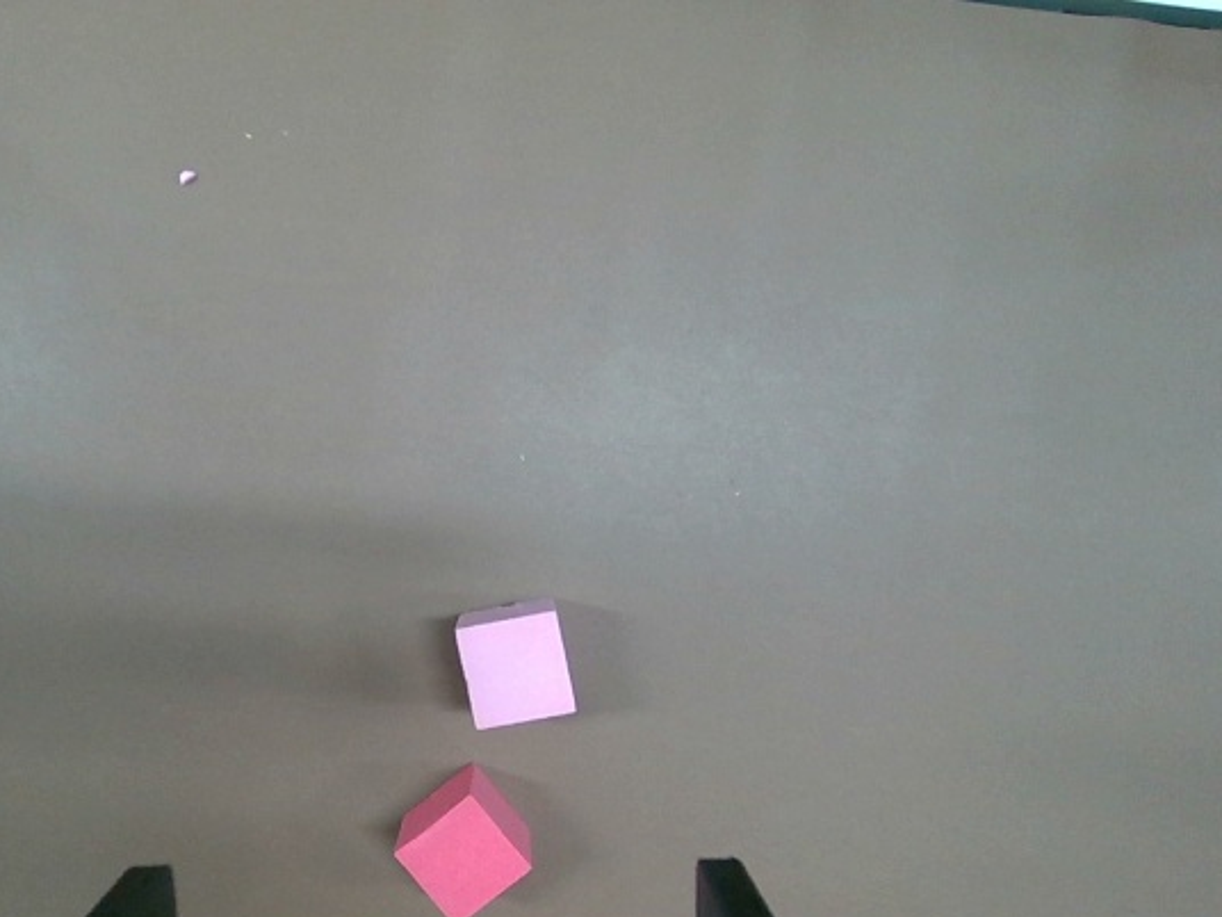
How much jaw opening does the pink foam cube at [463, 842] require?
approx. 7.2 cm
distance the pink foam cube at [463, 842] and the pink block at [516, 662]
approx. 11.1 cm
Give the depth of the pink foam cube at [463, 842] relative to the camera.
approx. 51.6 cm
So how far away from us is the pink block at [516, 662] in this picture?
approx. 50.8 cm
